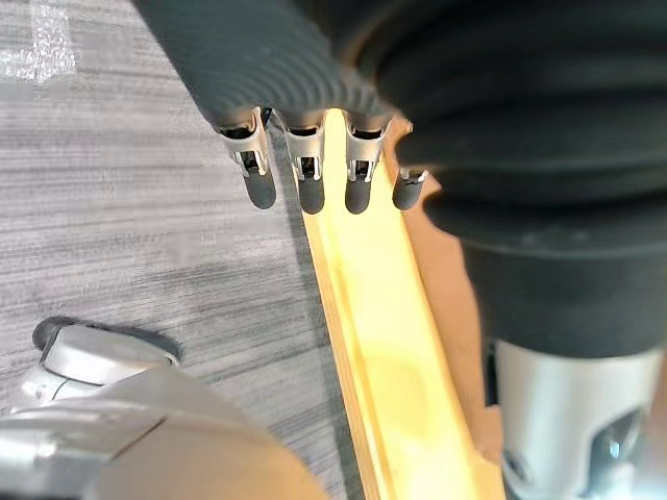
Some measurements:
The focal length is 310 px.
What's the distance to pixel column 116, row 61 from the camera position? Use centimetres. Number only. 54.0
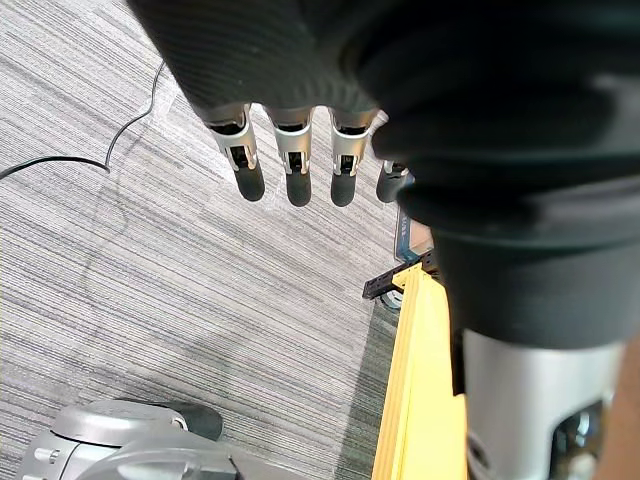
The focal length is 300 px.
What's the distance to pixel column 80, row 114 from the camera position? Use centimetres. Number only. 59.1
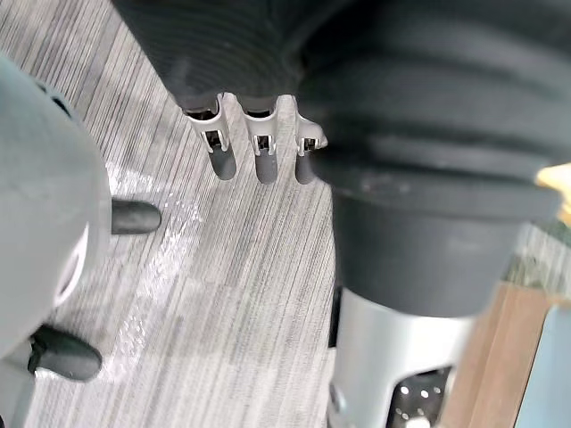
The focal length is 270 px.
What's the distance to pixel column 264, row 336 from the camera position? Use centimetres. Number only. 62.1
